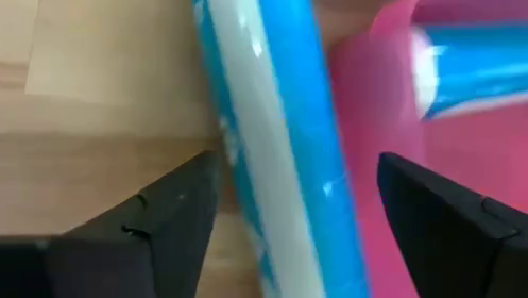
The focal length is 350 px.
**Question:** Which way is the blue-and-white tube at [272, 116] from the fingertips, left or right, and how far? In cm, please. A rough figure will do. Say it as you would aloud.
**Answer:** One centimetre left.

